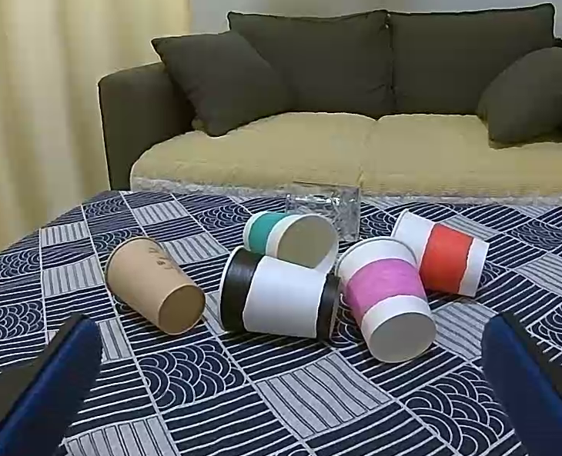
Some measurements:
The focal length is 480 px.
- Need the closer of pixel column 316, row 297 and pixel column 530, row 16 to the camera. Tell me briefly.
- Pixel column 316, row 297 is nearer.
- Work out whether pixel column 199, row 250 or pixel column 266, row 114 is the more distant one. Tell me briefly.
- The farther one is pixel column 266, row 114.
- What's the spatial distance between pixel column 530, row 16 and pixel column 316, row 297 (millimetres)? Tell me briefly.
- Estimated: 1273 mm.
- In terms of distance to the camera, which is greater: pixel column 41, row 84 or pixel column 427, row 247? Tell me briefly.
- Pixel column 41, row 84 is further away.
